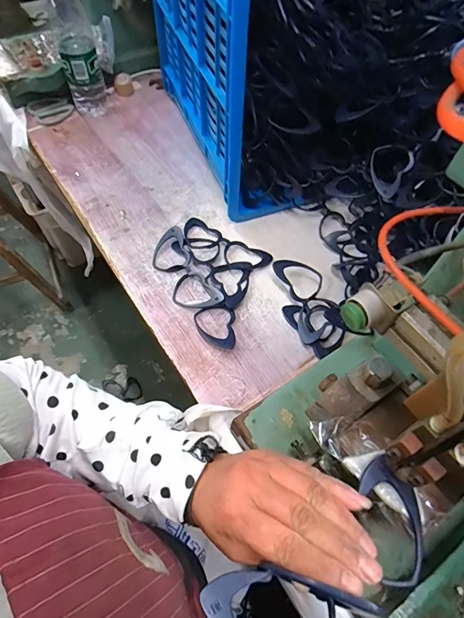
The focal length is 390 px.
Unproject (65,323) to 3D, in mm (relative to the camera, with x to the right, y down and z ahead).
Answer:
(-576, 51, 1338)

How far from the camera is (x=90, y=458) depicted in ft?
1.00

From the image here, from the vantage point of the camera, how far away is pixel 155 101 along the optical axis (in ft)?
2.67

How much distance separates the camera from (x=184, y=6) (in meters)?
0.56

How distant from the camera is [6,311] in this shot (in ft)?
4.44

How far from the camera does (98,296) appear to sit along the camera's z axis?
1.37 meters

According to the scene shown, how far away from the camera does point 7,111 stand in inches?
29.74

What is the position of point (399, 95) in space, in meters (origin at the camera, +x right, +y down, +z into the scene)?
(0.224, -0.286, 0.518)

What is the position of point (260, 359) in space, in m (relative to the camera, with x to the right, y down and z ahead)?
(0.038, 0.067, 0.509)

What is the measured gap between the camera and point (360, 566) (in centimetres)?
21.6

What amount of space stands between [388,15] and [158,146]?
416 mm

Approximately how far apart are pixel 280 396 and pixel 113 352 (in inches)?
38.33

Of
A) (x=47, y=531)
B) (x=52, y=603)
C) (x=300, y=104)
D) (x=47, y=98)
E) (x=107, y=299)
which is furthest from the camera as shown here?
(x=107, y=299)

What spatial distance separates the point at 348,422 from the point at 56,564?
20.5 cm

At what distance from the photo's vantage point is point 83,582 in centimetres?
21.5

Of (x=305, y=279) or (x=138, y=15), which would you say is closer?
(x=305, y=279)

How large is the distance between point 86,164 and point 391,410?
0.64 metres

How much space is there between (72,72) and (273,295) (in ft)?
1.76

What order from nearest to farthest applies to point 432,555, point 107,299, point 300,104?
point 432,555 → point 300,104 → point 107,299

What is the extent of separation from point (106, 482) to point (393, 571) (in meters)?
0.28

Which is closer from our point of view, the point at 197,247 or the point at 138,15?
the point at 197,247

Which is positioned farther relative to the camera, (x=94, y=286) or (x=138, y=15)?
(x=94, y=286)

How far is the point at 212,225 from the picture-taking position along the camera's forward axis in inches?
24.94
